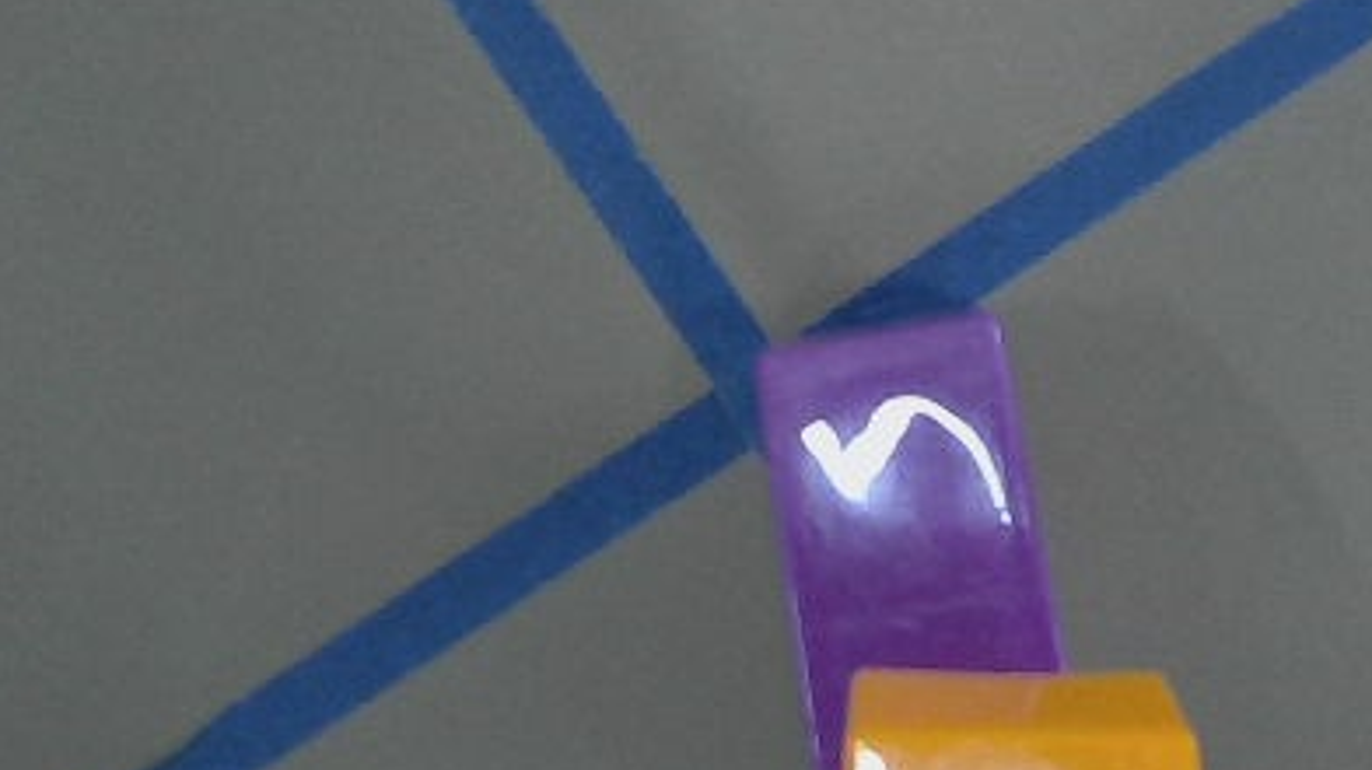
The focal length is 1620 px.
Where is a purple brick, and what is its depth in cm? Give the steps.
Position in the image: (894, 425)
Edge pixels: (792, 598), (1044, 557)
Size in pixels = sqrt((1044 - 792)**2 + (598 - 557)**2) = 255 px
Actual size ~ 3.0 cm
Depth = focal length * actual size / size in pixels = 1620 * 3.0 / 255 = 19.1 cm
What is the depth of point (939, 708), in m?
0.148
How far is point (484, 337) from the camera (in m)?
0.219
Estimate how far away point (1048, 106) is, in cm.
21.7
